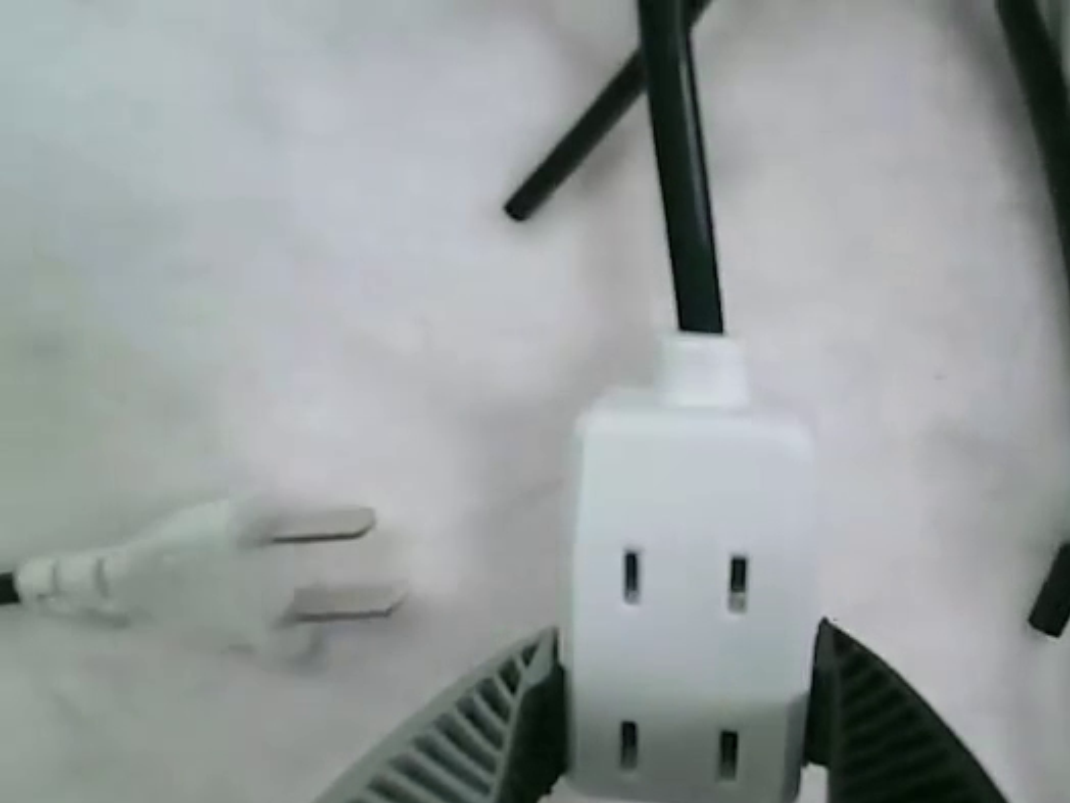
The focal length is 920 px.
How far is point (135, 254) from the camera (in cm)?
12.0
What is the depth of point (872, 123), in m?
0.111
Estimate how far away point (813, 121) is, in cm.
11.1
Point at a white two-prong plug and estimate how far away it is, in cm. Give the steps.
Pixel: (207, 573)
Edge pixels: (24, 564), (401, 587)
Apparent span = √((401 - 24)² + (587 - 564)²) = 378 px
Real span ≈ 5.3 cm
Depth = focal length · real span / apparent span = 920 · 5.3 / 378 = 12.9 cm
